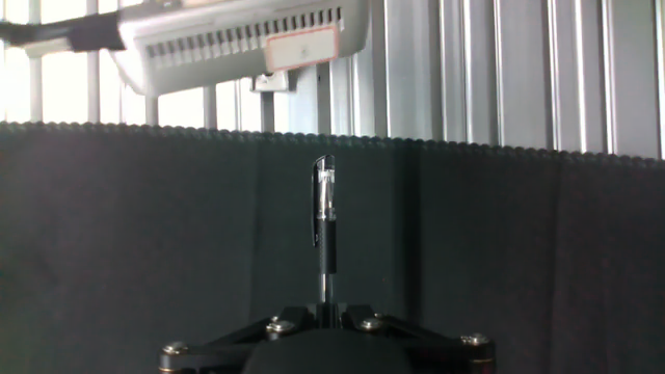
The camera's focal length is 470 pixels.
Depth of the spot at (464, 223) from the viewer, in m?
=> approximately 0.339 m
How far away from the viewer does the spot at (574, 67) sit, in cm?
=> approximately 34.4 cm
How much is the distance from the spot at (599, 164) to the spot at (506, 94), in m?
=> approximately 0.084 m
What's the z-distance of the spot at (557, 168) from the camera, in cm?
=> approximately 34.1 cm
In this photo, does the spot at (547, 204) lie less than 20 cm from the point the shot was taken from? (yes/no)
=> no
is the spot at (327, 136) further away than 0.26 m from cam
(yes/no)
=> yes
